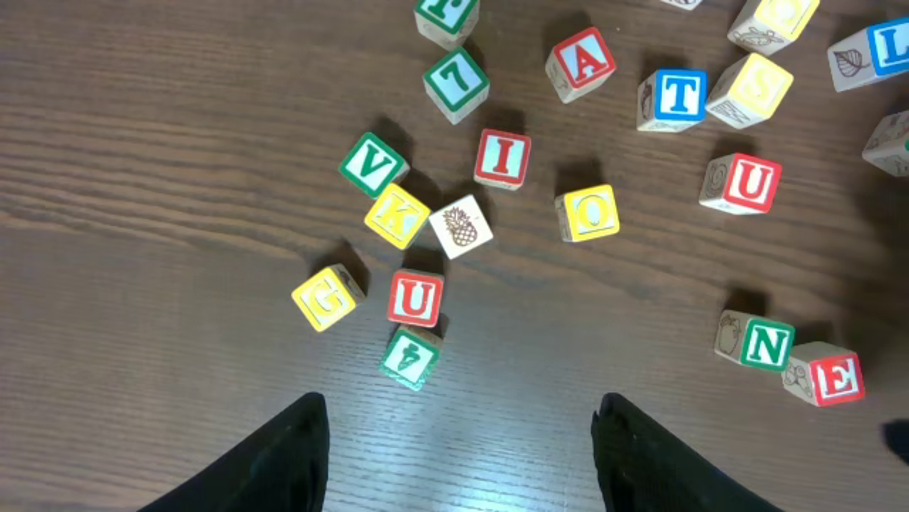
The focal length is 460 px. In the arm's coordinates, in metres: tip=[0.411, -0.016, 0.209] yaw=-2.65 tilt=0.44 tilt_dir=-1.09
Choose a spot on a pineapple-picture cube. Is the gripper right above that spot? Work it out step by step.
Pineapple-picture cube: pixel (459, 221)
Where the gripper would land: (454, 301)
Gap right in the picture ≈ 0.003 m
Gap up in the picture ≈ 0.052 m
Picture right, in the arm's axes = (cos(yaw), sin(yaw)) = (cos(-2.65), sin(-2.65)) = (-0.882, -0.472)
Picture up, in the arm's axes = (-sin(yaw), cos(yaw)) = (0.472, -0.882)
Move = gap right × picture right + gap up × picture up = 0.003 × (-0.882, -0.472) + 0.052 × (0.472, -0.882) = (0.022, -0.047) m
Goal = tip + move = (0.411, -0.016) + (0.022, -0.047) = (0.433, -0.063) m
Distance to move = √(0.022² + (-0.047)²) = 0.052 m
Lined up (within 0.02 m)? 0.052 ≥ 0.02, so no
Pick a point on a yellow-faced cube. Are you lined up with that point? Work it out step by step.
Yellow-faced cube: pixel (585, 206)
Where the gripper would land: (454, 301)
Gap right in the picture ≈ 0.078 m
Gap up in the picture ≈ 0.061 m
Picture right, in the arm's axes = (cos(yaw), sin(yaw)) = (cos(-2.65), sin(-2.65)) = (-0.882, -0.472)
Picture up, in the arm's axes = (-sin(yaw), cos(yaw)) = (0.472, -0.882)
Move = gap right × picture right + gap up × picture up = 0.078 × (-0.882, -0.472) + 0.061 × (0.472, -0.882) = (-0.040, -0.091) m
Goal = tip + move = (0.411, -0.016) + (-0.040, -0.091) = (0.371, -0.107) m
Distance to move = √((-0.040)² + (-0.091)²) = 0.099 m
Lined up (within 0.02 m)? 0.099 ≥ 0.02, so no
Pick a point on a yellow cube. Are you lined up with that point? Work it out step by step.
Yellow cube: pixel (330, 293)
Where the gripper would land: (454, 301)
Gap right in the picture ≈ -0.076 m
Gap up in the picture ≈ 0.007 m
Picture right, in the arm's axes = (cos(yaw), sin(yaw)) = (cos(-2.65), sin(-2.65)) = (-0.882, -0.472)
Picture up, in the arm's axes = (-sin(yaw), cos(yaw)) = (0.472, -0.882)
Move = gap right × picture right + gap up × picture up = -0.076 × (-0.882, -0.472) + 0.007 × (0.472, -0.882) = (0.070, 0.030) m
Goal = tip + move = (0.411, -0.016) + (0.070, 0.030) = (0.481, 0.014) m
Distance to move = √(0.070² + 0.030²) = 0.076 m
Lined up (within 0.02 m)? 0.076 ≥ 0.02, so no
